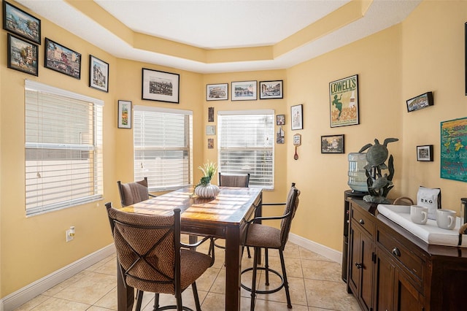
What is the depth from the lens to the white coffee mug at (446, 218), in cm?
119.6
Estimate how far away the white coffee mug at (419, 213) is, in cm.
127.5
